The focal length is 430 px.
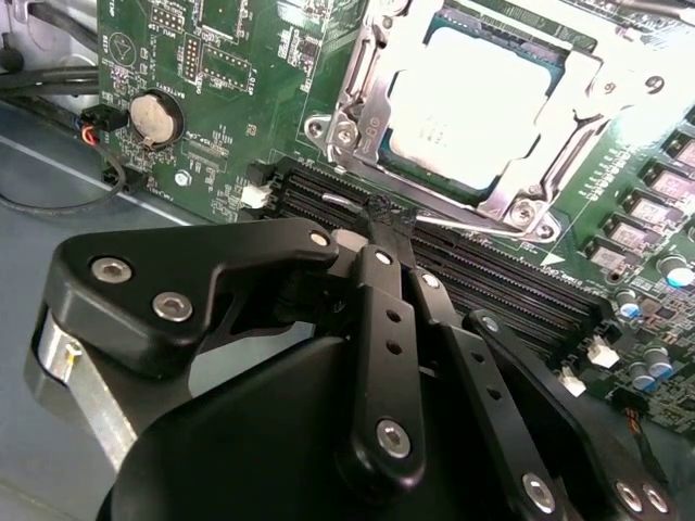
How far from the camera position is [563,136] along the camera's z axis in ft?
0.45

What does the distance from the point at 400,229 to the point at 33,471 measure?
12.6 centimetres

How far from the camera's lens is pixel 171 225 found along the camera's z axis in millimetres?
196

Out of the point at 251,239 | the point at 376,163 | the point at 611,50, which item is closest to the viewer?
the point at 251,239

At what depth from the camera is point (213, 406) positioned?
6.3 cm

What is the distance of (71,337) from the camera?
7.0cm

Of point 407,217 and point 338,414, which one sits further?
point 407,217

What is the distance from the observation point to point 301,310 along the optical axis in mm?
109

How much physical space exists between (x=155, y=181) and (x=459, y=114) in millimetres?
140

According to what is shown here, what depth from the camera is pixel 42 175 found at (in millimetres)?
193

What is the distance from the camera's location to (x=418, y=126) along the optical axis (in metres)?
0.14

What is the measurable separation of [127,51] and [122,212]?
0.07 metres

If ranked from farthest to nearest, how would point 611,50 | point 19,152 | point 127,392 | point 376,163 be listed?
point 19,152 > point 376,163 > point 611,50 > point 127,392

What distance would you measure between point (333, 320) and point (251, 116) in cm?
9.8

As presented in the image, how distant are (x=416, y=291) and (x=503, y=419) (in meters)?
0.05

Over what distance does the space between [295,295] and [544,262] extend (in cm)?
10.7

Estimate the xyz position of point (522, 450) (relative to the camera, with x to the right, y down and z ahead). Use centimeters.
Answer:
(3.0, 3.2, 7.1)

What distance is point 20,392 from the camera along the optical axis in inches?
4.83

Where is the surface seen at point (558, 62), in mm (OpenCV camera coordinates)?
(63, -58, 127)

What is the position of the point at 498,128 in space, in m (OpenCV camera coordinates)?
(0.049, -0.042, 0.138)

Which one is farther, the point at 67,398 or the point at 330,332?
the point at 330,332

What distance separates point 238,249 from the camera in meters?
0.09

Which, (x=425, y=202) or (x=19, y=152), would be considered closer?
(x=425, y=202)
